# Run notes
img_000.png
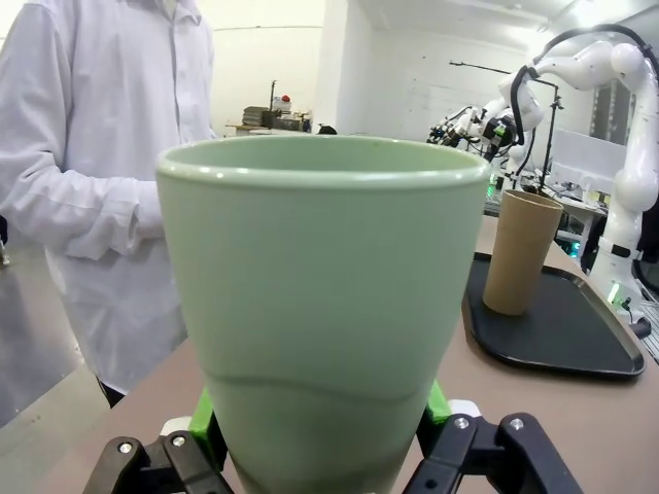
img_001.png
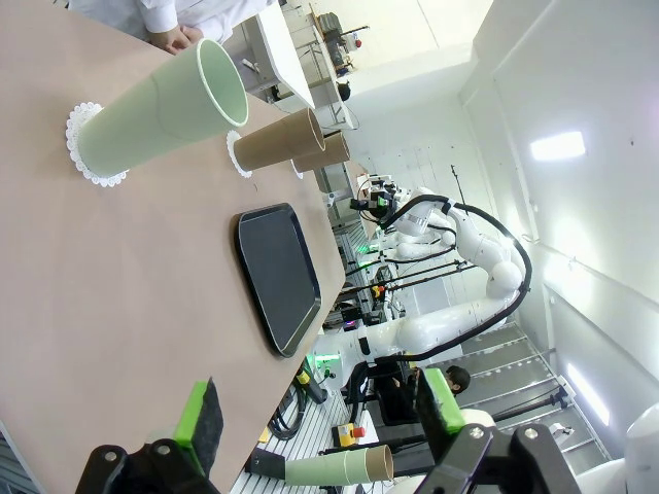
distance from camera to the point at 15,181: 216 millimeters
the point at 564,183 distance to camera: 2899 millimeters
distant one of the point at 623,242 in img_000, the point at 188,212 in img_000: The point at 623,242 in img_000
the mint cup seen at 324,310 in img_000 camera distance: 63 millimeters
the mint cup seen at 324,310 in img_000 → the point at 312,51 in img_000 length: 4809 millimeters
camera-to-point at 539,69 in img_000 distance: 846 millimeters
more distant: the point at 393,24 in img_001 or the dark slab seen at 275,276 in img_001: The point at 393,24 in img_001
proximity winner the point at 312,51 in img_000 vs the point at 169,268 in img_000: The point at 169,268 in img_000
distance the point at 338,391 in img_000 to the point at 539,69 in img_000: 1132 millimeters
